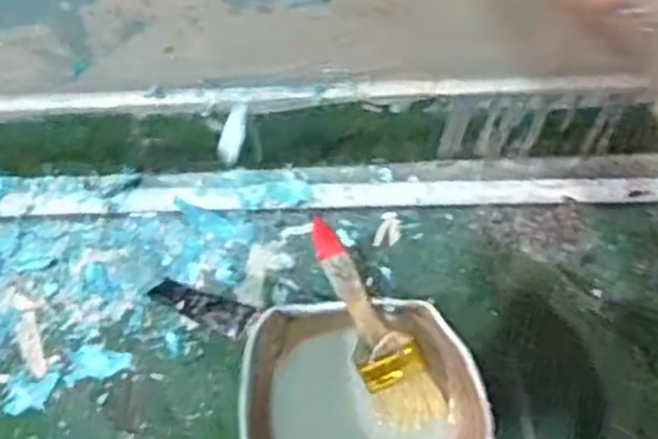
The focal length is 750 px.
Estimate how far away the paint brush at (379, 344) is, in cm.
55.1
